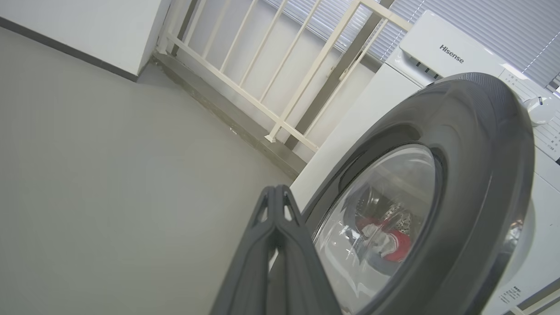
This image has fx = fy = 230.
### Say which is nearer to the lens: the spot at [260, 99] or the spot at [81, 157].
That's the spot at [81, 157].

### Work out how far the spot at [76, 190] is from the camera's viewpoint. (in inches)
Close to 23.7 inches.

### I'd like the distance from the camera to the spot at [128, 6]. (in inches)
About 39.1 inches from the camera.

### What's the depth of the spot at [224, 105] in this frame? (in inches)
I'd estimate 53.6 inches.

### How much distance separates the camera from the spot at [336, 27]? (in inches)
Looks like 41.1 inches.

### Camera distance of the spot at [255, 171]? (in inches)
The camera is 46.2 inches from the spot at [255, 171].

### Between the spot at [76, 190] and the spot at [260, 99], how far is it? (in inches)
36.0 inches or so.

